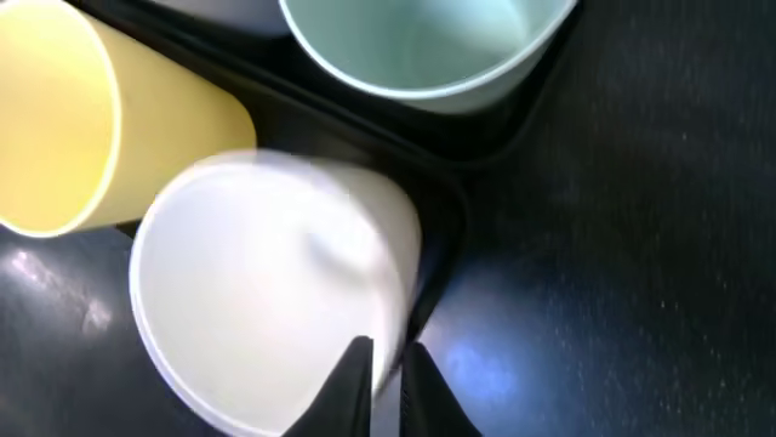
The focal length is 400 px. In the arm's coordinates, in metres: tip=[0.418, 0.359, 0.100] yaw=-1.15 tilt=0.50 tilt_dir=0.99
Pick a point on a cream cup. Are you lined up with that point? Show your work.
Cream cup: pixel (262, 302)
Spot straight below the gripper: (435, 283)
Error right in the picture ≈ -0.044 m
Error up in the picture ≈ 0.003 m
Picture right, in the arm's axes = (cos(yaw), sin(yaw)) = (cos(-1.15), sin(-1.15)) = (0.408, -0.913)
Picture up, in the arm's axes = (-sin(yaw), cos(yaw)) = (0.913, 0.408)
Move = error right × picture right + error up × picture up = -0.044 × (0.408, -0.913) + 0.003 × (0.913, 0.408) = (-0.015, 0.041) m
Goal = tip + move = (0.418, 0.359) + (-0.015, 0.041) = (0.403, 0.400) m
Distance to move = √((-0.015)² + 0.041²) = 0.044 m
Lined up (within 0.02 m)? 0.044 ≥ 0.02, so no
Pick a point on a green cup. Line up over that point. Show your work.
Green cup: pixel (423, 44)
Spot straight below the gripper: (435, 283)
Error right in the picture ≈ -0.008 m
Error up in the picture ≈ 0.098 m
Picture right, in the arm's axes = (cos(yaw), sin(yaw)) = (cos(-1.15), sin(-1.15)) = (0.408, -0.913)
Picture up, in the arm's axes = (-sin(yaw), cos(yaw)) = (0.913, 0.408)
Move = error right × picture right + error up × picture up = -0.008 × (0.408, -0.913) + 0.098 × (0.913, 0.408) = (0.086, 0.047) m
Goal = tip + move = (0.418, 0.359) + (0.086, 0.047) = (0.504, 0.406) m
Distance to move = √(0.086² + 0.047²) = 0.098 m
Already lined up (within 0.02 m)? 0.098 ≥ 0.02, so no
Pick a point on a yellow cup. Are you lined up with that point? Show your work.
Yellow cup: pixel (73, 134)
Spot straight below the gripper: (435, 283)
Error right in the picture ≈ -0.132 m
Error up in the picture ≈ 0.057 m
Picture right, in the arm's axes = (cos(yaw), sin(yaw)) = (cos(-1.15), sin(-1.15)) = (0.408, -0.913)
Picture up, in the arm's axes = (-sin(yaw), cos(yaw)) = (0.913, 0.408)
Move = error right × picture right + error up × picture up = -0.132 × (0.408, -0.913) + 0.057 × (0.913, 0.408) = (-0.002, 0.144) m
Goal = tip + move = (0.418, 0.359) + (-0.002, 0.144) = (0.416, 0.503) m
Distance to move = √((-0.002)² + 0.144²) = 0.144 m
Lined up (within 0.02 m)? 0.144 ≥ 0.02, so no
